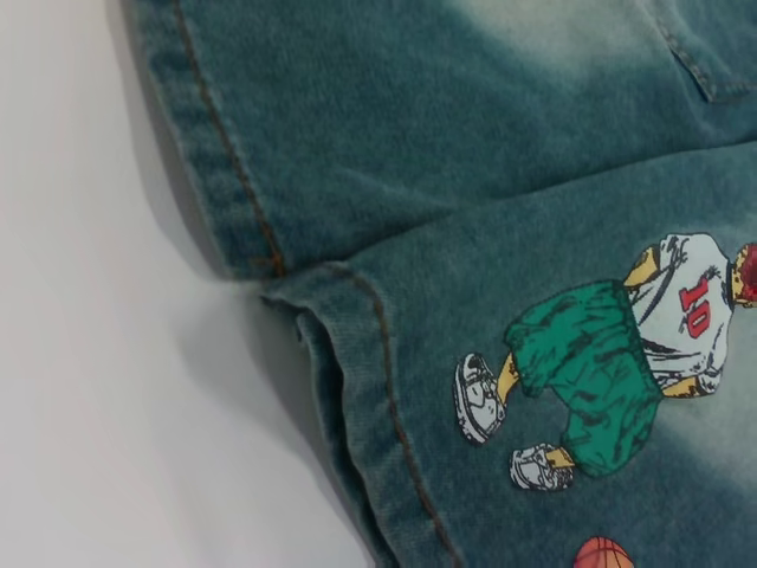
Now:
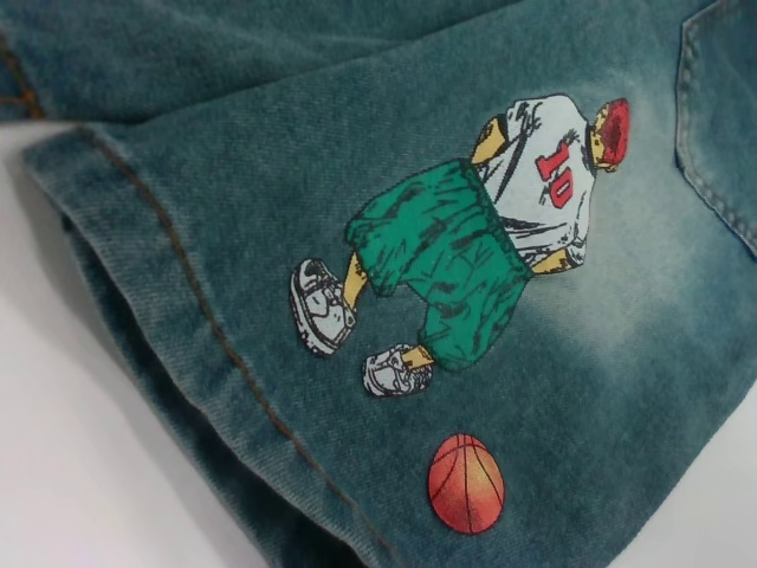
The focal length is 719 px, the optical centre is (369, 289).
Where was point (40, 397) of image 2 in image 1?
[267, 497]
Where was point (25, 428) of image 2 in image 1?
[255, 526]
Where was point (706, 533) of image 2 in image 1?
out of view
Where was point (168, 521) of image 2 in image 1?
out of view
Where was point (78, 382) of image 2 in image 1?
[297, 487]
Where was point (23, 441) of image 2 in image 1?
[252, 538]
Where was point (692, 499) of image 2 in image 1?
out of view
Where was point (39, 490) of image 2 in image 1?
out of view
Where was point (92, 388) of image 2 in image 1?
[308, 493]
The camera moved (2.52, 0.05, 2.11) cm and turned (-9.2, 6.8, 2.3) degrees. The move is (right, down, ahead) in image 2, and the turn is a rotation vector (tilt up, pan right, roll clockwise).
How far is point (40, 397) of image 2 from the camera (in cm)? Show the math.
In image 1: (267, 497)
Lens distortion: small
Corrected for the turn = (267, 497) rotated by (9.2, -6.8, -2.3) degrees = (189, 385)
Disparity in x = 189 - 40 = 149 px
Pixels from centre = 189 - 369 = -180 px
Depth = (focal length * move right - pixels from centre * move ahead) / disparity = (719 * 2.52 - (-180) * 2.11) / 149 = (1811.88 - (-379.8)) / 149 = 2191.68 / 149 = 14.7 cm
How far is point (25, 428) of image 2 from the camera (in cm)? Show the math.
In image 1: (255, 526)
Lens distortion: small
Corrected for the turn = (255, 526) rotated by (9.2, -6.8, -2.3) degrees = (179, 414)
Disparity in x = 179 - 25 = 154 px
Pixels from centre = 179 - 369 = -190 px
Depth = (focal length * move right - pixels from centre * move ahead) / disparity = (719 * 2.52 - (-190) * 2.11) / 154 = (1811.88 - (-400.9)) / 154 = 2212.78 / 154 = 14.4 cm
